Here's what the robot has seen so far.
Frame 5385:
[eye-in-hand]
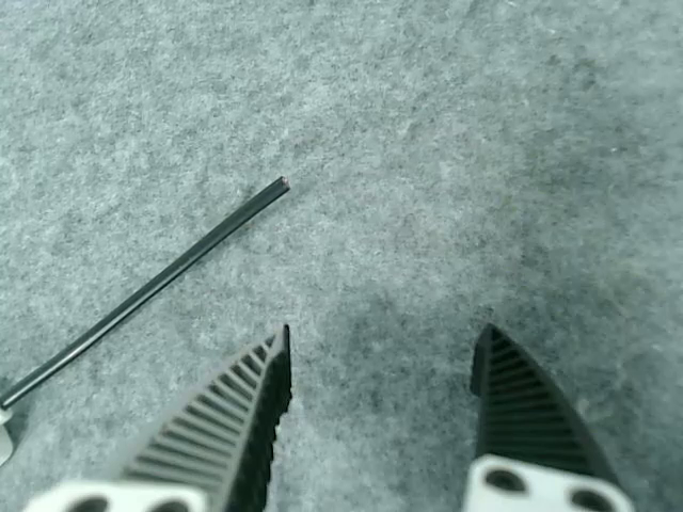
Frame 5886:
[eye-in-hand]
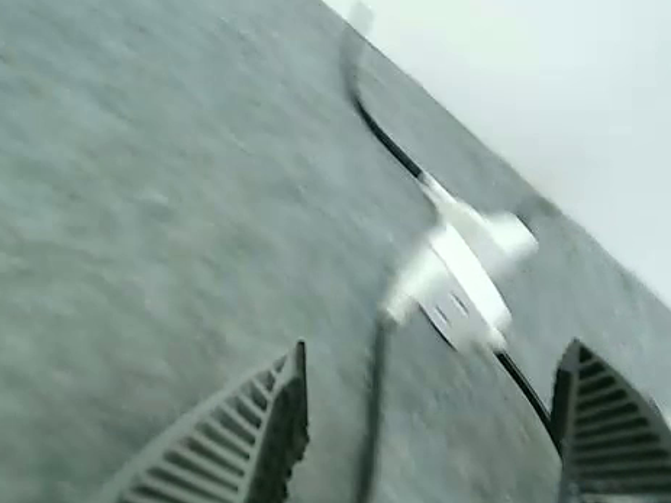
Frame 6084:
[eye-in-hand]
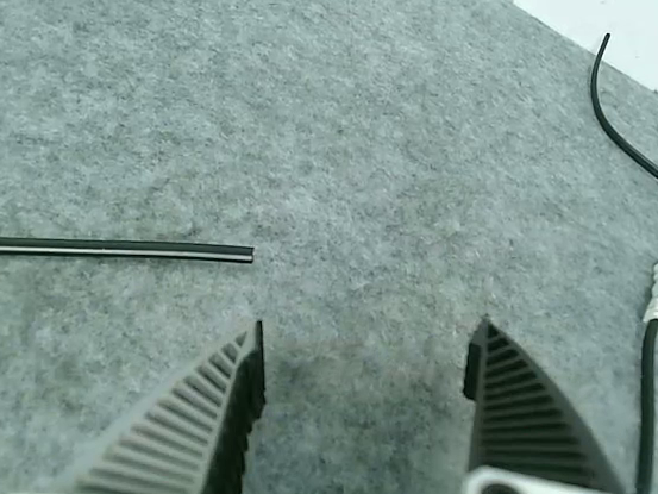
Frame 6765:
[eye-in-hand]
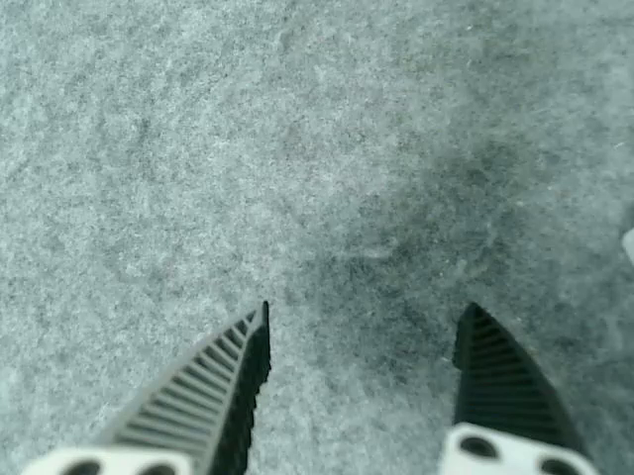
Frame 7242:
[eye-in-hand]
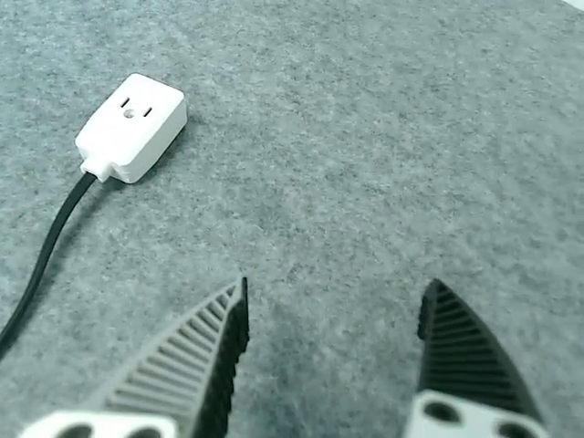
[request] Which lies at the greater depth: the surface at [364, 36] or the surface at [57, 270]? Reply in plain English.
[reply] The surface at [364, 36] is further.
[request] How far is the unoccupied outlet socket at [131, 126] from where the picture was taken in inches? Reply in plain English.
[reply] Somewhere near 7.2 in.
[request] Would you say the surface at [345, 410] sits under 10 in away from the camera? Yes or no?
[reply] yes
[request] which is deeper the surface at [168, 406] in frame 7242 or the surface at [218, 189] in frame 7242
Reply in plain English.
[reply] The surface at [218, 189] in frame 7242 is the more distant one.
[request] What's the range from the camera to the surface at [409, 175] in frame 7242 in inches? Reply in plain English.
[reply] Approximately 8.8 in.
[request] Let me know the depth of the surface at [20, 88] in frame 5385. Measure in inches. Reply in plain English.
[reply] Close to 9.2 in.
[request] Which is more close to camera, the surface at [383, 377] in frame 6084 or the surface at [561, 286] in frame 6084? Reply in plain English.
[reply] The nearer one is the surface at [383, 377] in frame 6084.
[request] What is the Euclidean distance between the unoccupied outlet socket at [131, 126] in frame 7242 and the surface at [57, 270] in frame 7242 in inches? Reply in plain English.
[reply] Best guess: 2.7 in.
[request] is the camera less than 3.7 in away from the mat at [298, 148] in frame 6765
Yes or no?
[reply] no
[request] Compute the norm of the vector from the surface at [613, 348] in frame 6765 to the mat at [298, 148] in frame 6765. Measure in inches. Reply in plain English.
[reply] Straight line: 4.8 in.
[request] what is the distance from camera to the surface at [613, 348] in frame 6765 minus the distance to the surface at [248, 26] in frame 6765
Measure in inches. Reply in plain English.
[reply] Something like -1.7 in.
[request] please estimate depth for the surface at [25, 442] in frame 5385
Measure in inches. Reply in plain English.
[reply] Roughly 7.0 in from the viewpoint.
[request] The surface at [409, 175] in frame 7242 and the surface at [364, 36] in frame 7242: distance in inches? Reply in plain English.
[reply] Close to 4.7 in.
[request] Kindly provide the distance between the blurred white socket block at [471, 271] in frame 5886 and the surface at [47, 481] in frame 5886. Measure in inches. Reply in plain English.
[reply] Estimated: 7.7 in.
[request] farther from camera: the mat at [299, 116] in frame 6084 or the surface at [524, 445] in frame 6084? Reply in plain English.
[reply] the mat at [299, 116] in frame 6084
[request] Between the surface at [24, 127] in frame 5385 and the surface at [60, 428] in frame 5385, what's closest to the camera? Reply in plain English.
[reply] The closer one is the surface at [60, 428] in frame 5385.
